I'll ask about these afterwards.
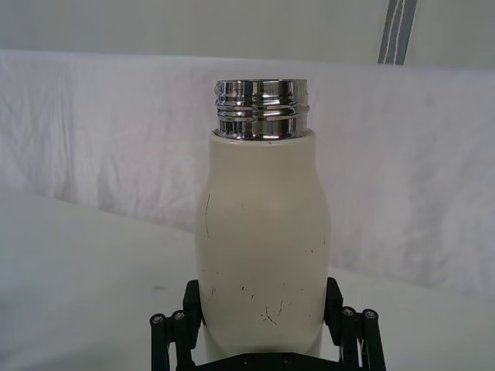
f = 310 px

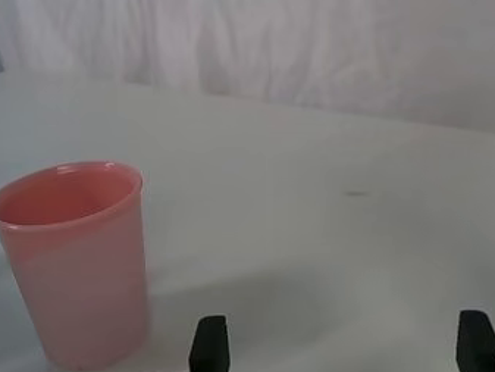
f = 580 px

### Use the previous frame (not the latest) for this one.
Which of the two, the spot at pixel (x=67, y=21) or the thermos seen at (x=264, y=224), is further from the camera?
the spot at pixel (x=67, y=21)

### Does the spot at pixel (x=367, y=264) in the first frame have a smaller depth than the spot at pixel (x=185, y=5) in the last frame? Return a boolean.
true

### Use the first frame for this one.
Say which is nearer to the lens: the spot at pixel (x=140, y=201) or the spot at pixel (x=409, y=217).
the spot at pixel (x=409, y=217)

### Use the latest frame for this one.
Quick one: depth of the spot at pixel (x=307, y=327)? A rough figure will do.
12 inches

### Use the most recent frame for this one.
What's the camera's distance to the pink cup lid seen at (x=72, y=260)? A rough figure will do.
10 inches

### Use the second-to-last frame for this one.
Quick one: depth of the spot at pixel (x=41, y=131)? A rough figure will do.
28 inches

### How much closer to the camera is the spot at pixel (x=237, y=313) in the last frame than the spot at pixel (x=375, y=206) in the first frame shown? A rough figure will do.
7 inches

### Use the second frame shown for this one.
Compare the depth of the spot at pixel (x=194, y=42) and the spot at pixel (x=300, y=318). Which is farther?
the spot at pixel (x=194, y=42)

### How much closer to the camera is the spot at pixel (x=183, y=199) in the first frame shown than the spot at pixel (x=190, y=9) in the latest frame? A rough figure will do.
4 inches

